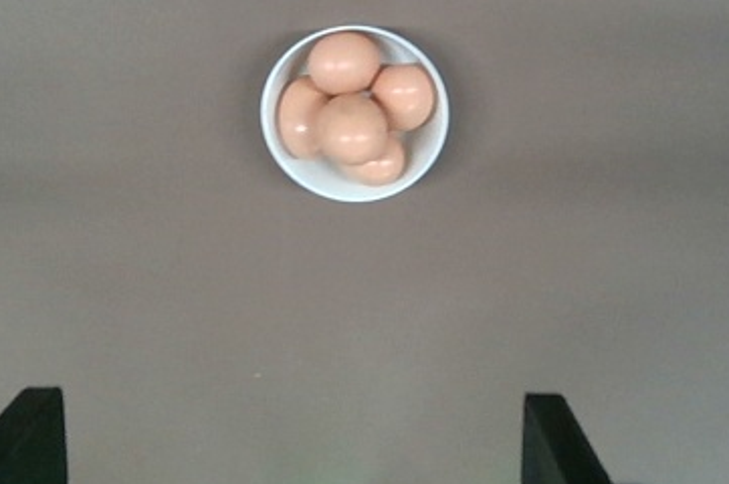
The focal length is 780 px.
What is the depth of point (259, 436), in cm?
64.6
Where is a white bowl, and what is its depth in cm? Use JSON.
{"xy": [322, 178], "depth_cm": 52.1}
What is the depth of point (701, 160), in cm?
54.7
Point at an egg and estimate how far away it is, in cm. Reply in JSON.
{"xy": [344, 61], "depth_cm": 48.4}
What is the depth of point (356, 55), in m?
0.49
